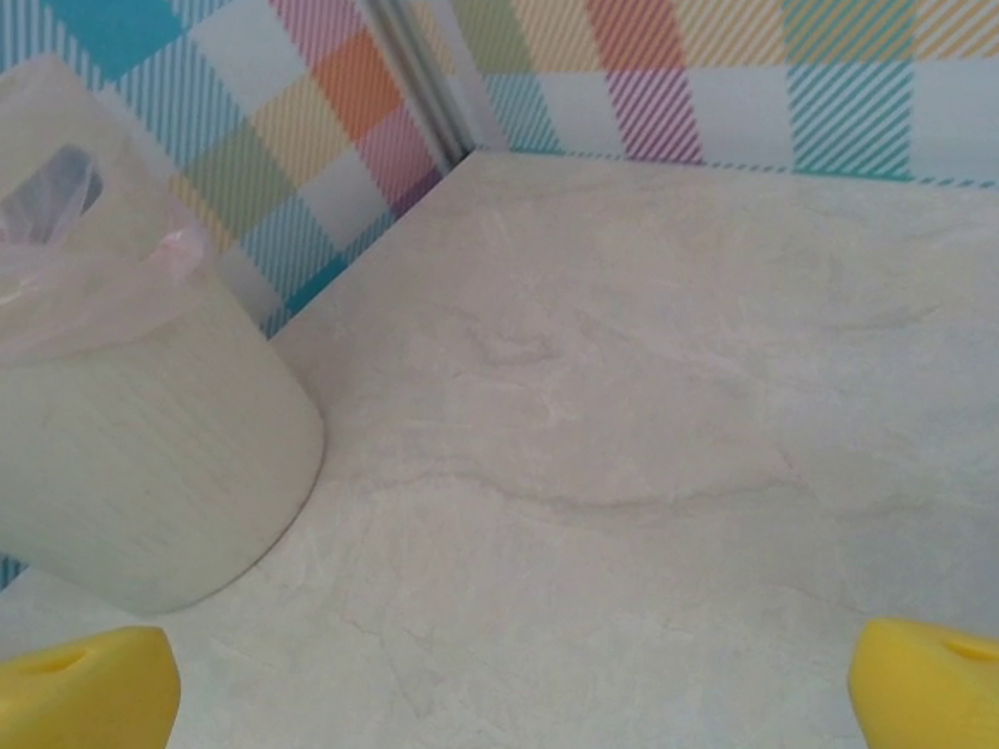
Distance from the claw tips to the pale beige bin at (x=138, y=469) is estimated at 0.38m.
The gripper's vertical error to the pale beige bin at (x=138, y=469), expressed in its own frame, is 0.14m down.
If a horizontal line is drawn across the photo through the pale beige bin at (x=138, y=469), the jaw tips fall below it.
